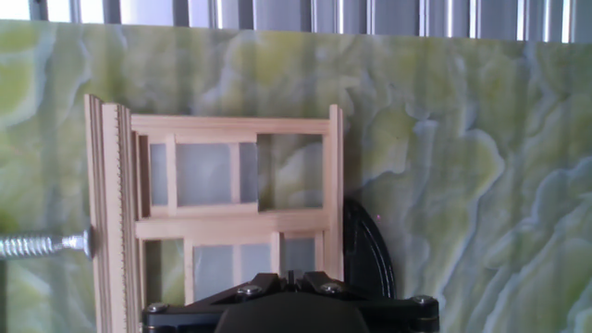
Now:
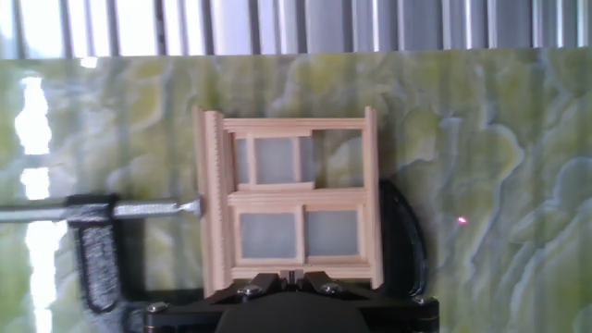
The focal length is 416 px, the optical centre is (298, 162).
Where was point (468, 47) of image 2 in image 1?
[449, 35]
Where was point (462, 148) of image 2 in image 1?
[438, 158]
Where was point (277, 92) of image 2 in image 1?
[210, 80]
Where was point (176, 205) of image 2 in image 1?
[56, 241]
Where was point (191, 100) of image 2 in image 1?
[83, 87]
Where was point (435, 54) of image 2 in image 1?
[411, 40]
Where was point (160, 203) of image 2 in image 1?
[31, 237]
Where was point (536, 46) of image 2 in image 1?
[520, 39]
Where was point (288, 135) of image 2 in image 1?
[225, 140]
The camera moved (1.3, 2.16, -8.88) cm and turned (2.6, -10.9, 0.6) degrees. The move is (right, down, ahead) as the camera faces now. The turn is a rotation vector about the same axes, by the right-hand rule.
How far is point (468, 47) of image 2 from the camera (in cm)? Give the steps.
Same point in image 1: (449, 35)
Lens distortion: small
Corrected for the turn = (449, 35) rotated by (-2.6, 10.9, -0.6) degrees = (542, 42)
Disparity in x = 542 - 468 = 74 px
Pixels from centre = 542 - 298 = 244 px
Depth = (focal length * move right - pixels from centre * move ahead) / disparity = (416 * 1.3 - 244 * (-8.88)) / 74 = (540.8 - (-2166.72)) / 74 = 2707.52 / 74 = 36.6 cm
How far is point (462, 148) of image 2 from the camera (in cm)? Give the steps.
Same point in image 1: (438, 158)
Lens distortion: small
Corrected for the turn = (438, 158) rotated by (-2.6, 10.9, -0.6) degrees = (534, 175)
Disparity in x = 534 - 462 = 72 px
Pixels from centre = 534 - 298 = 236 px
Depth = (focal length * move right - pixels from centre * move ahead) / disparity = (416 * 1.3 - 236 * (-8.88)) / 72 = (540.8 - (-2095.68)) / 72 = 2636.48 / 72 = 36.6 cm
